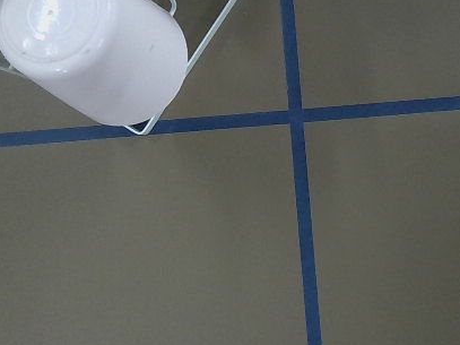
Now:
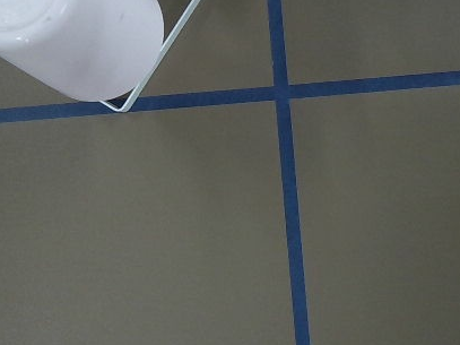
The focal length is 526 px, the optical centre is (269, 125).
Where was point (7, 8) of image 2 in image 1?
[49, 41]
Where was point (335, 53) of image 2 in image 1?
[347, 78]
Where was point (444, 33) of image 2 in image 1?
[453, 59]
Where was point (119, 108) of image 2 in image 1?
[140, 131]
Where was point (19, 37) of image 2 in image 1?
[60, 68]
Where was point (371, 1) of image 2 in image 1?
[382, 29]
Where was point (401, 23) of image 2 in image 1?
[411, 49]
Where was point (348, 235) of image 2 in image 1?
[361, 255]
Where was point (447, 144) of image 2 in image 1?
[456, 166]
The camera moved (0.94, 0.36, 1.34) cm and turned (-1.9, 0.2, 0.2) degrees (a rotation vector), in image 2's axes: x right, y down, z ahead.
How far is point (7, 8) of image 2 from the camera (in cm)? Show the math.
Same point in image 1: (49, 41)
Lens distortion: small
Without the rotation = (49, 41) rotated by (1.9, -0.2, -0.2) degrees = (45, 24)
Disparity in x = 45 - 7 = 38 px
Pixels from centre = 45 - 269 = -224 px
Depth = (focal length * move right - pixels from centre * move ahead) / disparity = (526 * 0.94 - (-224) * 1.34) / 38 = (494.44 - (-300.16)) / 38 = 794.6 / 38 = 20.9 cm
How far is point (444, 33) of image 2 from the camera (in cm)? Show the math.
Same point in image 1: (453, 59)
Lens distortion: small
Without the rotation = (453, 59) rotated by (1.9, -0.2, -0.2) degrees = (452, 41)
Disparity in x = 452 - 444 = 8 px, too small to triangulate
Depth by eye ≈ 37.1 cm
